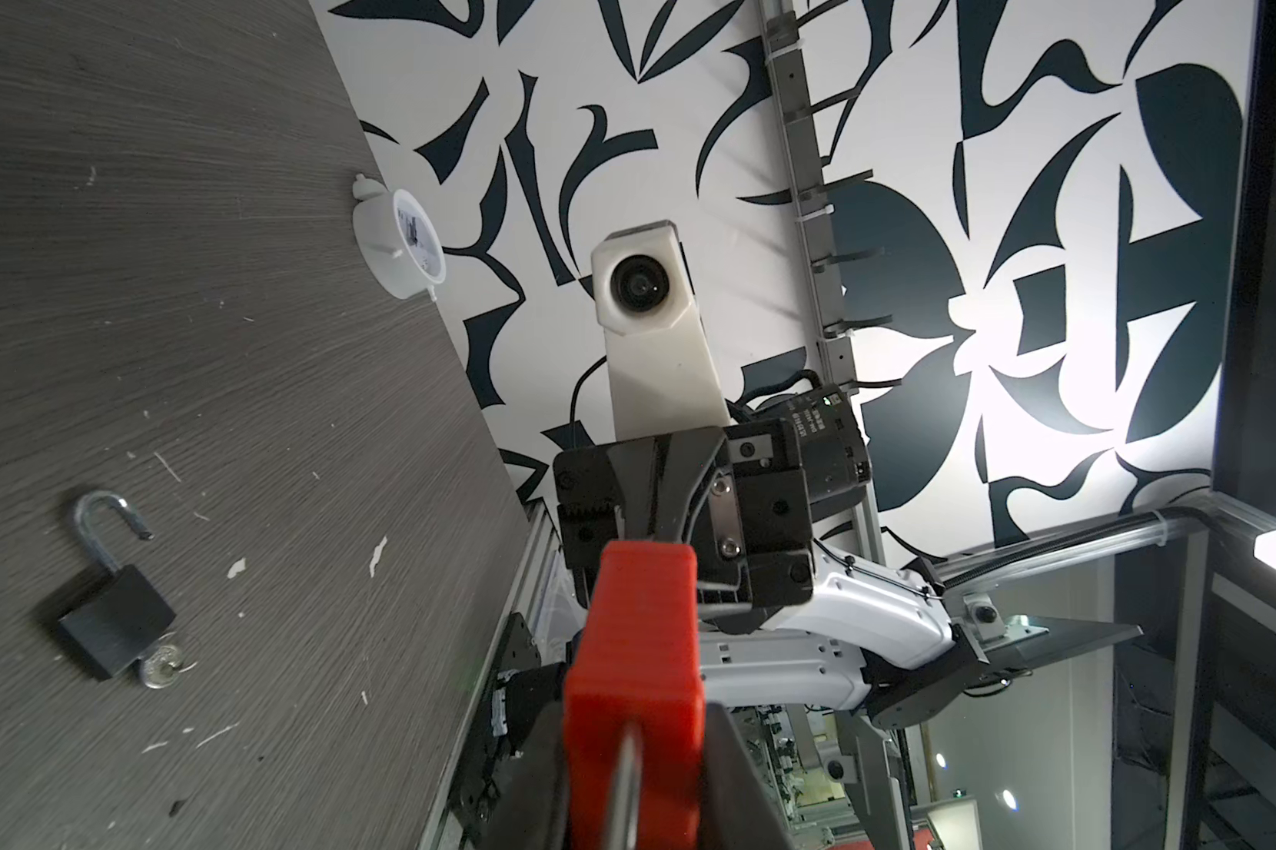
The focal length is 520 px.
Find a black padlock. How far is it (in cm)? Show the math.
Pixel: (121, 622)
Opposite edges: (82, 496), (129, 666)
Apparent size = √((129 - 82)² + (666 - 496)²) = 176 px
Physical size ≈ 6.5 cm
Distance = focal length · physical size / apparent size = 520 · 6.5 / 176 = 19.2 cm
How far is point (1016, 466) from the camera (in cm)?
71.9
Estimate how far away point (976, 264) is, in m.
0.63
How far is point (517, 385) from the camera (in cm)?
69.4
